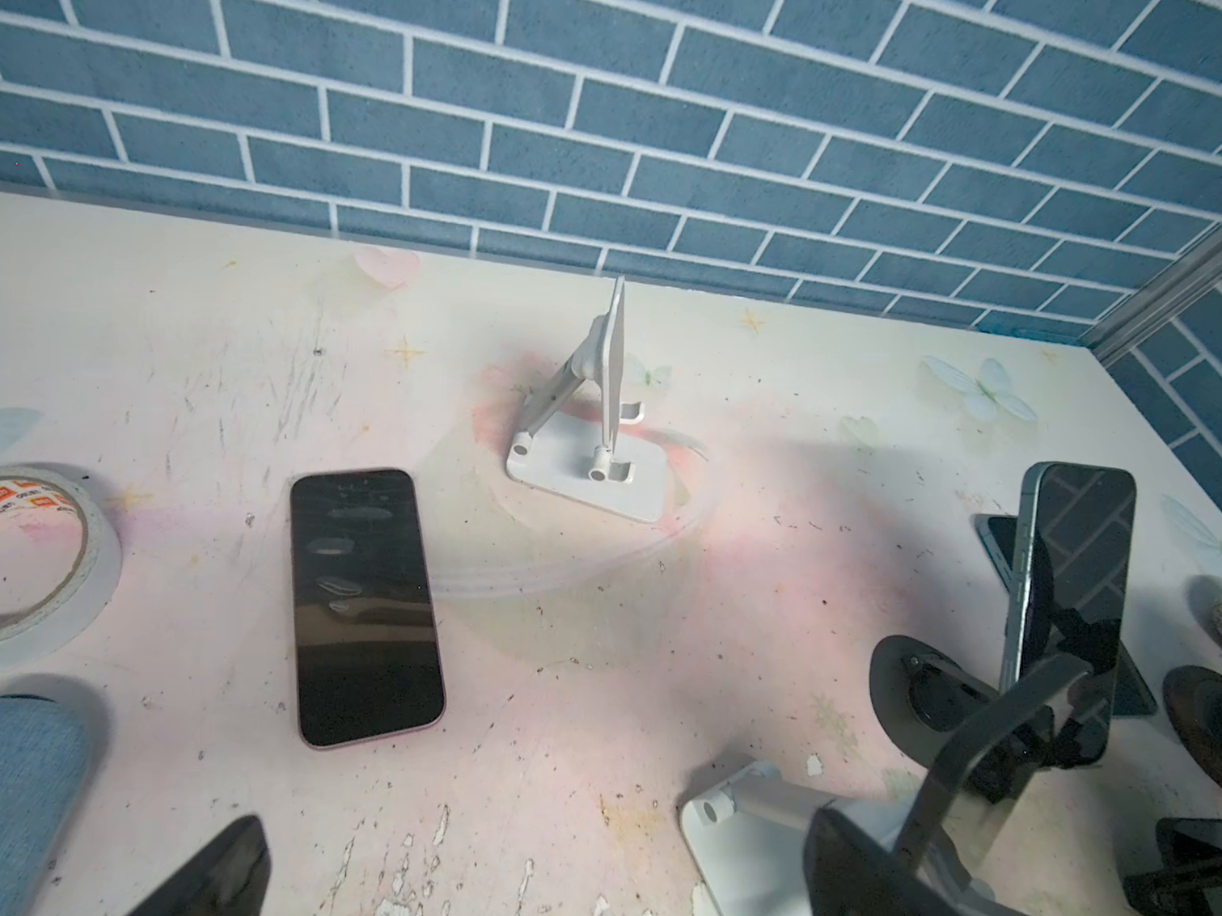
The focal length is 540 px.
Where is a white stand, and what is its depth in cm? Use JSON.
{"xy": [566, 458], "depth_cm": 37.9}
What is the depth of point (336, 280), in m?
0.431
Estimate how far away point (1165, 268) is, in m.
0.596
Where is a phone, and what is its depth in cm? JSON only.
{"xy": [367, 639], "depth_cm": 29.0}
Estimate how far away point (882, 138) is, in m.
0.462
